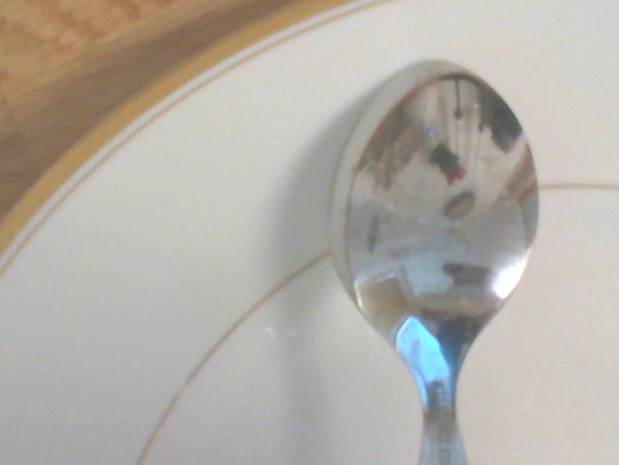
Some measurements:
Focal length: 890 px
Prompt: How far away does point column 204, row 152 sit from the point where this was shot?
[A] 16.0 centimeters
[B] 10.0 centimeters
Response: A

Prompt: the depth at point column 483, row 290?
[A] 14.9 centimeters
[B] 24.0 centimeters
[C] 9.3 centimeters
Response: A

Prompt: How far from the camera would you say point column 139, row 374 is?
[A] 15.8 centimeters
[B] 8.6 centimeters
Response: A

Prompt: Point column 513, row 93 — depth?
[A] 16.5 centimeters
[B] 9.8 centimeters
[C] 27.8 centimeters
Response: A

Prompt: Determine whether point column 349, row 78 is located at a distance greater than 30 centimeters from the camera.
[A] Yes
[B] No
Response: B

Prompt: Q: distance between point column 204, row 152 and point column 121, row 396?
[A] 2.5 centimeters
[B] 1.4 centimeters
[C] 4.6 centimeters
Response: C

